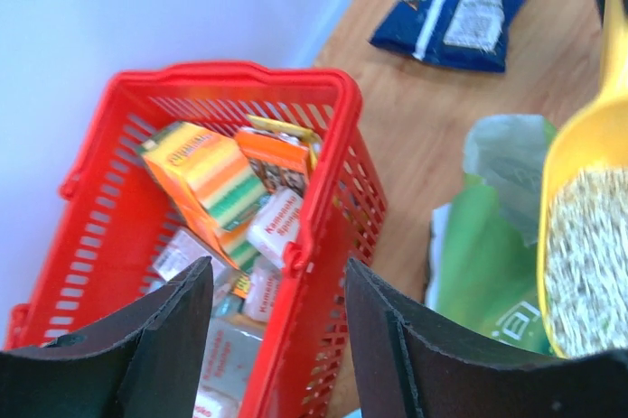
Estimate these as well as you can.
sideways move needed to align with the scoop at pixel 605,139?
A: 14.4 centimeters left
B: 14.4 centimeters right
Answer: B
After going 4 centimeters forward, am I still short of the scoop at pixel 605,139?
A: No
B: Yes
Answer: B
